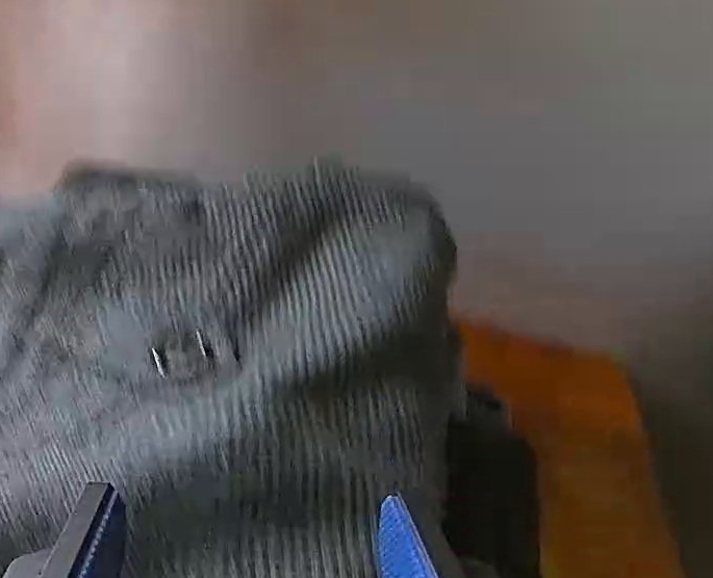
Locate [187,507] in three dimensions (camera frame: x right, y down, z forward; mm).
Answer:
(-41, 55, 149)

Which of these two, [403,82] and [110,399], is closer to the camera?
[110,399]

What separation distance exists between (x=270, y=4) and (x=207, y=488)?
27.0cm

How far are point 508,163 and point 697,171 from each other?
0.399 feet

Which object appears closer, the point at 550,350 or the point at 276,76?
the point at 276,76

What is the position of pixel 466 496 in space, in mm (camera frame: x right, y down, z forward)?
(44, 77, 231)

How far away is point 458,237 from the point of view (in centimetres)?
39.7

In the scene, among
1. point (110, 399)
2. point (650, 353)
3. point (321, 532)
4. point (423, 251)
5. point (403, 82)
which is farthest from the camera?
point (650, 353)

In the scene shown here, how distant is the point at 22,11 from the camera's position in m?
0.332

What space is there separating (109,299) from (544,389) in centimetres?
30.3

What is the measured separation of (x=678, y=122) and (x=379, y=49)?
7.03 inches

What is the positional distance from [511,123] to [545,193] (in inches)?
1.94

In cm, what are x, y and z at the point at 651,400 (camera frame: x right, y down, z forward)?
(22.9, 8.0, 44.9)

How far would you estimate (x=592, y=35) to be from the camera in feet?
1.036

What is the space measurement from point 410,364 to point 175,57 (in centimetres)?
24.6

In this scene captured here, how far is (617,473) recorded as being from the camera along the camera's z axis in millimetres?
372

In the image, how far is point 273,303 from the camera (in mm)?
217

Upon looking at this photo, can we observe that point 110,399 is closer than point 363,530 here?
No

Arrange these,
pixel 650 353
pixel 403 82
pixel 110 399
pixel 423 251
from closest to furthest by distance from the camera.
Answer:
pixel 110 399 < pixel 423 251 < pixel 403 82 < pixel 650 353

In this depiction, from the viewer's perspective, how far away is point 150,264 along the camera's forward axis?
8.75 inches

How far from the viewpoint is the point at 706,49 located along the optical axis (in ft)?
1.004

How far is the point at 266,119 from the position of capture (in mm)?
363

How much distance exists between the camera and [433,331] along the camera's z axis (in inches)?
8.60
